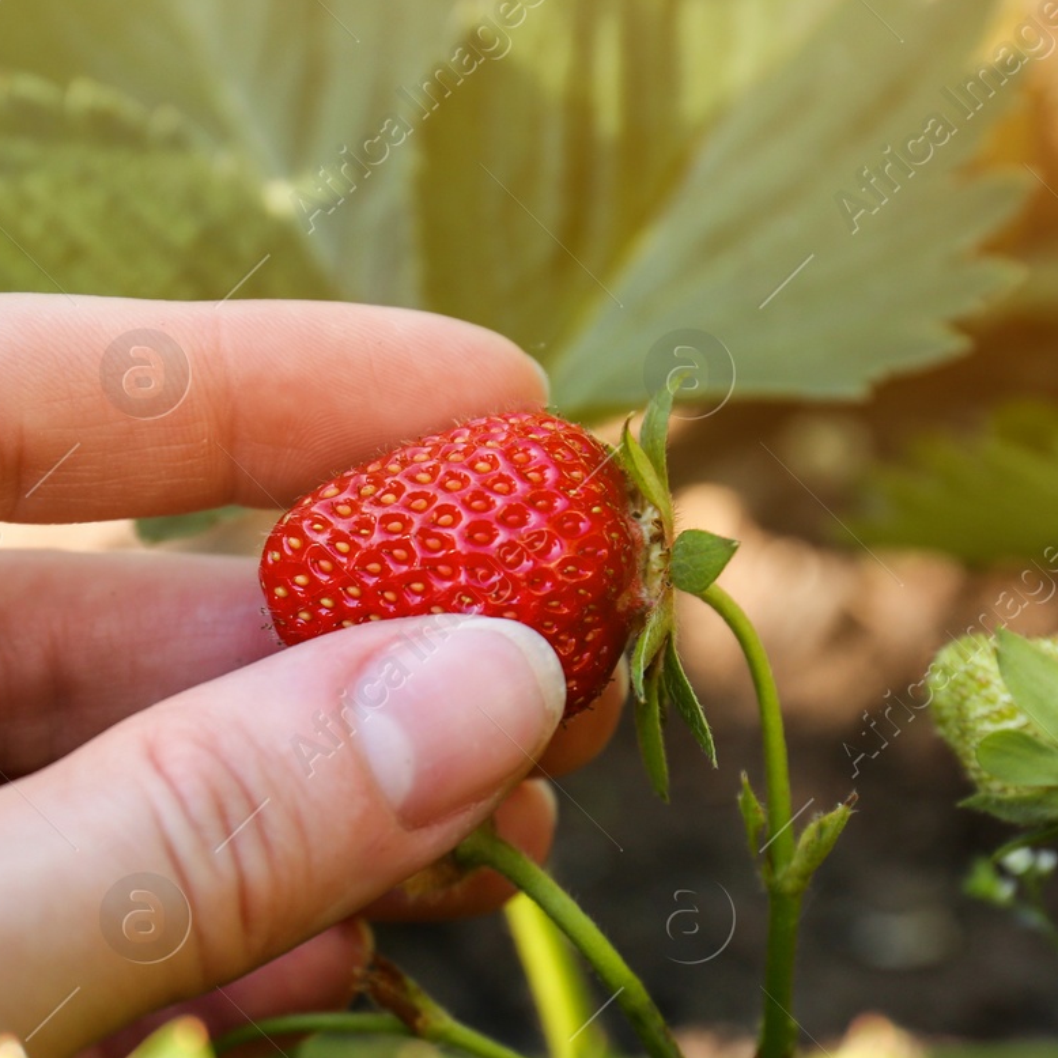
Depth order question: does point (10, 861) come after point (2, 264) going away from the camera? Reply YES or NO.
NO.

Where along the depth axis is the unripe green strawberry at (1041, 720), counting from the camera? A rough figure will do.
7 in.

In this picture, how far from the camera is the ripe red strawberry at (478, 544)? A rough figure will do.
8 in.

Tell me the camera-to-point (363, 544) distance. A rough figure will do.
8 in.

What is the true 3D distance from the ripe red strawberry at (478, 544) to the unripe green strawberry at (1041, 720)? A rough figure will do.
2 in.

